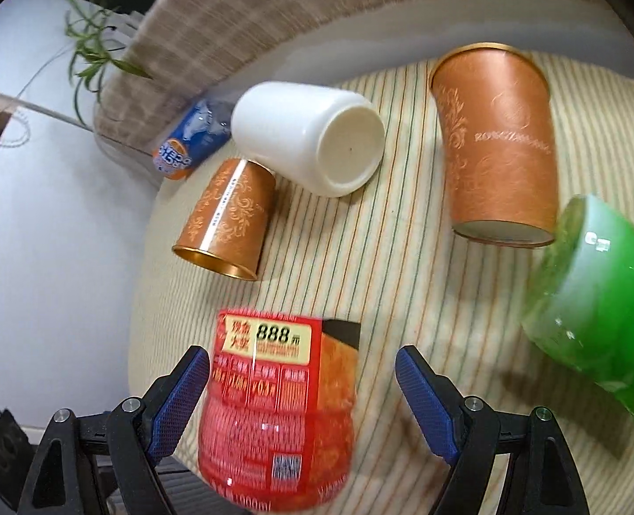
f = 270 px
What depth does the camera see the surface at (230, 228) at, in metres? Its depth is about 0.180 m.
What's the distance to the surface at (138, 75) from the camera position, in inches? Roughly 8.9 in.
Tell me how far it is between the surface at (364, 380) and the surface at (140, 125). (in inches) 19.1 in or so.
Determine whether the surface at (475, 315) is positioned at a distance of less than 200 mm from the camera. yes
